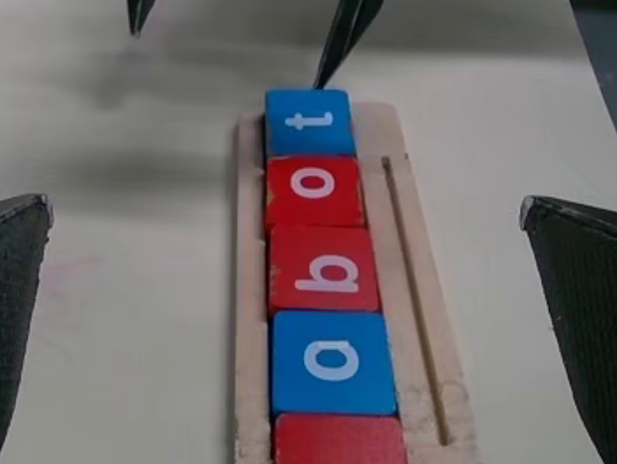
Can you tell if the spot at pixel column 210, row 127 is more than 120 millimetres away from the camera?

Yes

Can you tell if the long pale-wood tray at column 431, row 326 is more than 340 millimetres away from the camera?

No

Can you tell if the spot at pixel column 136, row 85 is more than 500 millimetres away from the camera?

No

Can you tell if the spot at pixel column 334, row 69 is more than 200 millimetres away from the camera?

Yes

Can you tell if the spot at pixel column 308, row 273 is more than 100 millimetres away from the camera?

Yes

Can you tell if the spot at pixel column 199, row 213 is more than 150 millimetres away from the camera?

Yes

